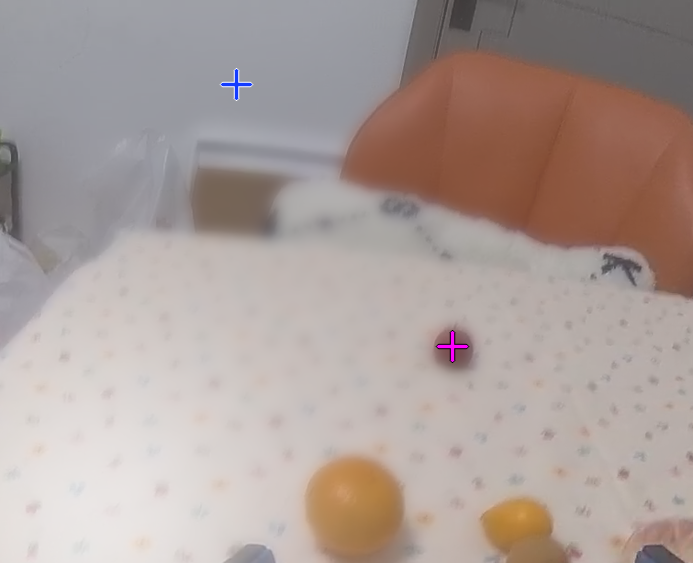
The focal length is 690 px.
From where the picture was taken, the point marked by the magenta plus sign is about 15.4 inches away.
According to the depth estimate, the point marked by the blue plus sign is 65.3 inches from the camera.
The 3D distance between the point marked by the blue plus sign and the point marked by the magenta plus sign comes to 55.8 inches.
